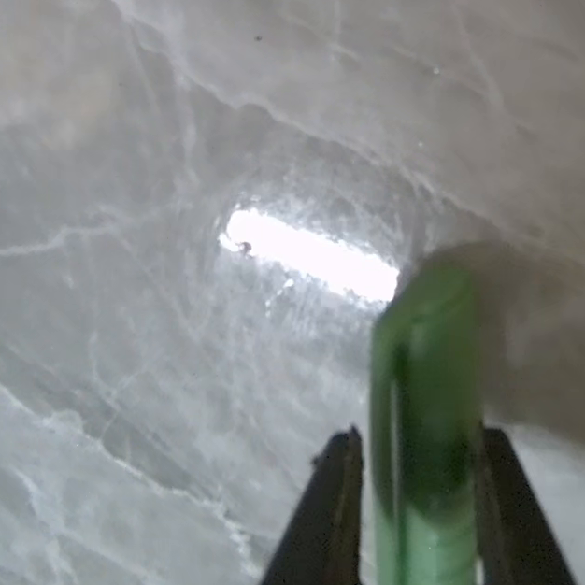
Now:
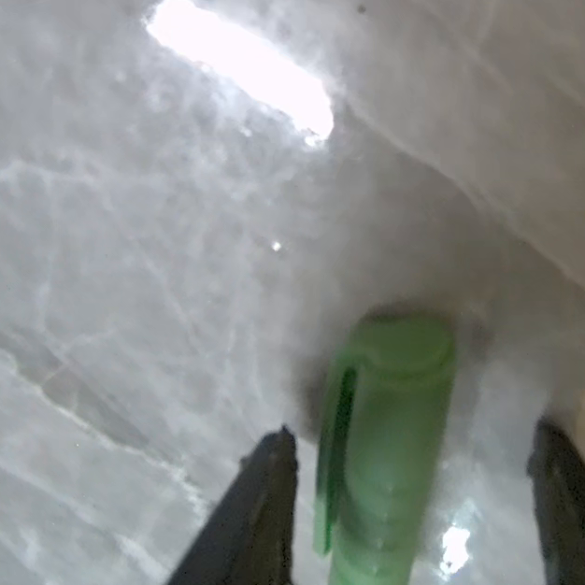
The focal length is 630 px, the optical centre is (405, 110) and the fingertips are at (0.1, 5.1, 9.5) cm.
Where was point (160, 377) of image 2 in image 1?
[187, 402]
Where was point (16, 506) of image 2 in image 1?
out of view
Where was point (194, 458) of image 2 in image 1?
[228, 487]
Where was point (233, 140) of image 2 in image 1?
[199, 163]
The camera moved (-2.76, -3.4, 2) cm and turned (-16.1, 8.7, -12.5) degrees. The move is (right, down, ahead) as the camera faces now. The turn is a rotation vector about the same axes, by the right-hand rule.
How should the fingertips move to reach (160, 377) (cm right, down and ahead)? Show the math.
Same point in image 1: (187, 402)
Lens distortion: small
With the camera's turn undone = (187, 402) rotated by (16.1, -8.7, 12.5) degrees = (55, 159)
Disparity in y = 159 - 377 = -218 px
Pixels from centre = 159 - 110 = 49 px
Depth = (focal length × move down - pixels from centre × move ahead) / disparity = (630 × (-3.4) - 49 × 2) / (-218) = (-2142 - 98) / (-218) = -2240 / (-218) = 10.3 cm
Right of the camera ≈ -4.0 cm
Down from the camera ≈ 4.1 cm
Offset = (right, down, depth) - fingertips = (-4.0, 4.1, 10.3) - (0.1, 5.1, 9.5) = (-4.1, -1.0, 0.8) cm
Between the fingers? maybe
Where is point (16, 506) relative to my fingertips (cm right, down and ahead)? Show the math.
Same point in image 1: out of view, so can't triangulate
Depth by eye ≈ 12.4 cm
Right of the camera ≈ -7.7 cm
Down from the camera ≈ 7.3 cm
Offset = (right, down, depth) - fingertips = (-7.7, 7.3, 12.4) - (0.1, 5.1, 9.5) = (-7.8, 2.2, 2.9) cm
Between the fingers? no
